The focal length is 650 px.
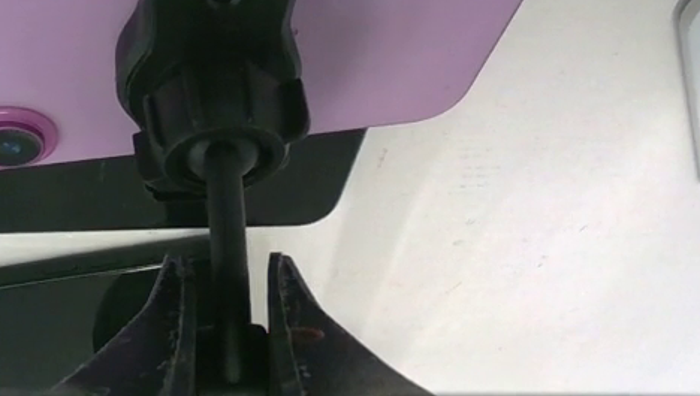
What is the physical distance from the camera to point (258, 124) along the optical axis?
113mm

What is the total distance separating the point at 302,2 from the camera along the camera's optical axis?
0.13 metres

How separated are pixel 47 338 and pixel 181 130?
156 mm

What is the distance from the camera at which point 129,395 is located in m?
0.07

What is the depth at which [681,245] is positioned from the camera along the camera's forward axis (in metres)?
0.31

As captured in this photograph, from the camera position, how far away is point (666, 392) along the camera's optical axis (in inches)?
17.18

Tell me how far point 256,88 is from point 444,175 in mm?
126

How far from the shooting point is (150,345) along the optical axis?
88 mm

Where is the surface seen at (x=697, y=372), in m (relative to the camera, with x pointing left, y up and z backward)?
(-0.205, -0.105, -0.427)

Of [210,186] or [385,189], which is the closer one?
[210,186]

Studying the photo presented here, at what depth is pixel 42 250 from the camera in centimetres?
20.0

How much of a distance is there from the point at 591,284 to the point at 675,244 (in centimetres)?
3.8

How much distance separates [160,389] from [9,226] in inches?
5.48

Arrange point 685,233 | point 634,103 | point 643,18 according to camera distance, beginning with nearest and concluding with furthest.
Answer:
point 643,18
point 634,103
point 685,233

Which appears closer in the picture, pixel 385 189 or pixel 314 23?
pixel 314 23

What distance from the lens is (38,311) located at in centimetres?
21.5

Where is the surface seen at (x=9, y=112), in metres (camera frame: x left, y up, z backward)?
(0.073, 0.018, -0.129)

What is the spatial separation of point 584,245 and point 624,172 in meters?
0.04

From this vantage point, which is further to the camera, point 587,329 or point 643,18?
point 587,329

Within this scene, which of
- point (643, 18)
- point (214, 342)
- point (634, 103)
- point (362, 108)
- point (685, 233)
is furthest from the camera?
point (685, 233)

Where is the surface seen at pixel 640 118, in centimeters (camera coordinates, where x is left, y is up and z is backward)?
(-9.7, 2.7, -23.8)

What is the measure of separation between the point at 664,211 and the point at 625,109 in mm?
72

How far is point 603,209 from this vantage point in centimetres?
27.2
